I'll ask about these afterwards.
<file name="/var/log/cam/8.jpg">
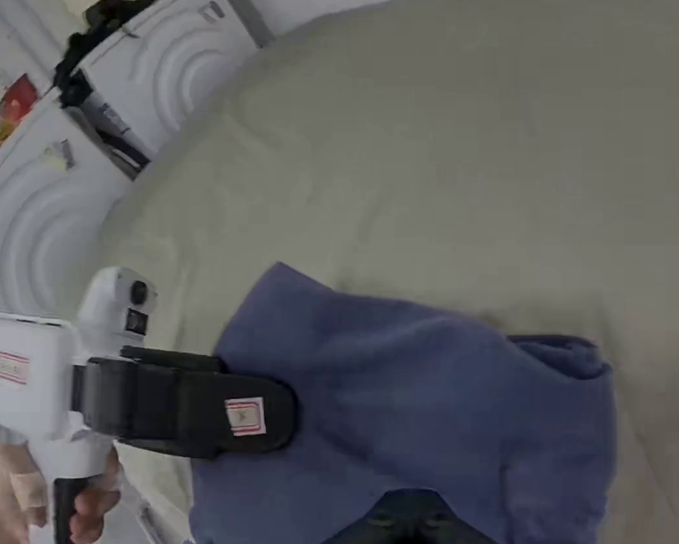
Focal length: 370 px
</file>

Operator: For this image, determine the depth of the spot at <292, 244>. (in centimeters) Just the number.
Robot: 34.9
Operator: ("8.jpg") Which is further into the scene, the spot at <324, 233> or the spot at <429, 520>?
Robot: spot at <324, 233>
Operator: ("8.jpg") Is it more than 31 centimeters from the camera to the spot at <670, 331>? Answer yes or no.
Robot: No.
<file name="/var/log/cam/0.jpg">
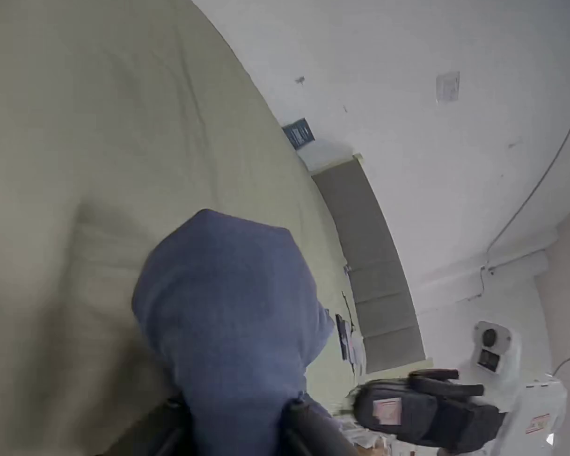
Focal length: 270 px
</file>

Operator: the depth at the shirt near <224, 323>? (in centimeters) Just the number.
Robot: 8.6
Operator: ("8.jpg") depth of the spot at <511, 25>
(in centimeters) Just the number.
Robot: 46.9
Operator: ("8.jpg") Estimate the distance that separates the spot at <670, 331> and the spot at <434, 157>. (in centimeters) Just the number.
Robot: 24.6
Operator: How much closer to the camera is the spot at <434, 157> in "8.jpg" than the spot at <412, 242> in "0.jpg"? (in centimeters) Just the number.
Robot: 273.5
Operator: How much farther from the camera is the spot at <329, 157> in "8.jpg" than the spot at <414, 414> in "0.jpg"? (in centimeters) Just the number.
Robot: 27.4
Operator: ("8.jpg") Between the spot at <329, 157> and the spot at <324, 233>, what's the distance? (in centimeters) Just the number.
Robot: 11.9
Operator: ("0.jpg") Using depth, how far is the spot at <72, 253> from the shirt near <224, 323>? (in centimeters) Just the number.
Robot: 7.3
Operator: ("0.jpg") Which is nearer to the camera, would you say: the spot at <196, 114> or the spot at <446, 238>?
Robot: spot at <196, 114>
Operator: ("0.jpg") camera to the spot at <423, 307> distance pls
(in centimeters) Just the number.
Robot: 465.9
